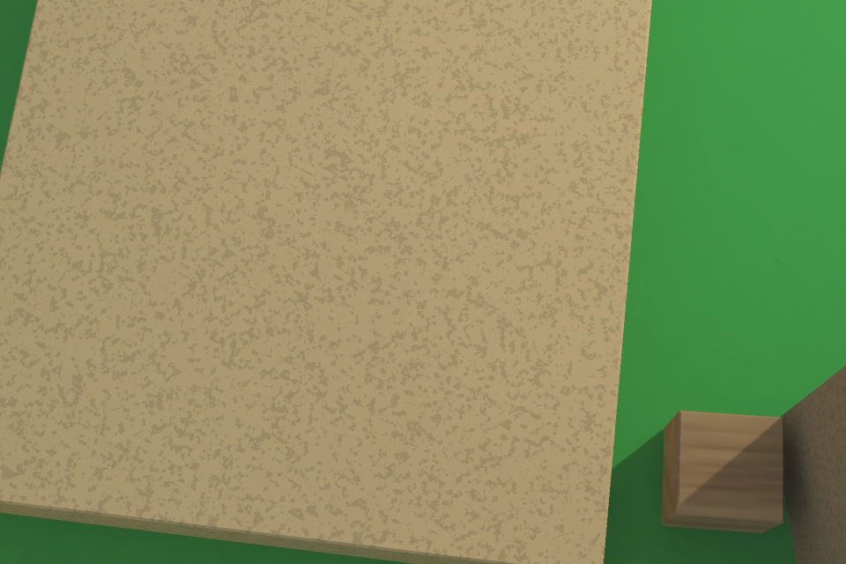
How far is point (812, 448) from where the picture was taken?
0.464m

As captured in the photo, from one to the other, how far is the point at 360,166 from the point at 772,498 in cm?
18.0

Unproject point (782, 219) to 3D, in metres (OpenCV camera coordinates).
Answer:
(0.136, -0.023, 0.533)

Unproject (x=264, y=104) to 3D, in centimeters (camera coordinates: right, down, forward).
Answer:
(-5.6, -6.3, 50.2)

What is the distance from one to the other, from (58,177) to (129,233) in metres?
0.033

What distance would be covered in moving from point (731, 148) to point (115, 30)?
0.236 metres

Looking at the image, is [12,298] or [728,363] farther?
[728,363]

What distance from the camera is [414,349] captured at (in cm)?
47.7

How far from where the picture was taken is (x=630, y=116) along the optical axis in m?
0.499

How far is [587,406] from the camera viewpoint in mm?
471

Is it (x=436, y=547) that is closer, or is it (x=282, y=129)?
(x=436, y=547)

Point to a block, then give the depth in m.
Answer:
[723, 471], 0.472 m

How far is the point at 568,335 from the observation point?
47.7 cm

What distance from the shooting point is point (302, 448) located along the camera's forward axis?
46.8 centimetres

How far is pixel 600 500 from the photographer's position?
0.462 m

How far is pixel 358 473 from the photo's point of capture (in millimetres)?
466

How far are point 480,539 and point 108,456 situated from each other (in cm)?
12.6
